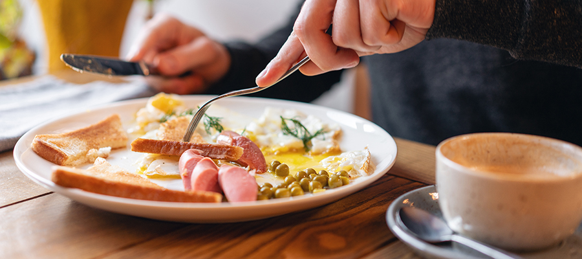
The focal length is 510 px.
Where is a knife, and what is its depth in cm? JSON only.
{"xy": [106, 65], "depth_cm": 52.3}
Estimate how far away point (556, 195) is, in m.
0.245
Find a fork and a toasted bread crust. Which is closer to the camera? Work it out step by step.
Fork: pixel (235, 94), depth ≈ 39.5 cm
Toasted bread crust: pixel (124, 184), depth ≈ 29.1 cm
Comparison: 29.1 < 39.5
Closer: toasted bread crust
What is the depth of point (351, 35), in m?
0.352
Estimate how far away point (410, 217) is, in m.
0.283
